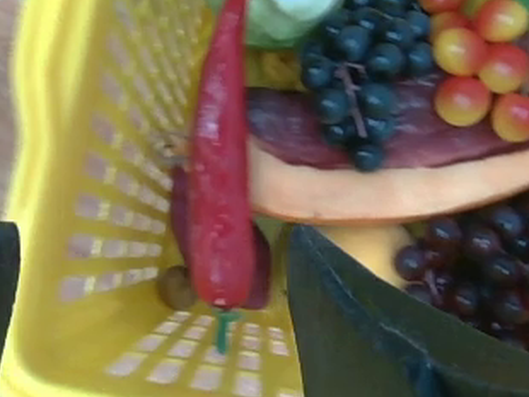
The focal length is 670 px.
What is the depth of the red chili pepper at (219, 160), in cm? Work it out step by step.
Physical size ≈ 13.6 cm
Edges: (217, 21), (223, 309)
Size in pixels = √((223 - 217)² + (309 - 21)²) = 288 px
Depth = focal length · physical size / size in pixels = 670 · 13.6 / 288 = 31.6 cm
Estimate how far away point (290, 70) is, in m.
0.40
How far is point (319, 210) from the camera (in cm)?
33.9
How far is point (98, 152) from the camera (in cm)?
26.1
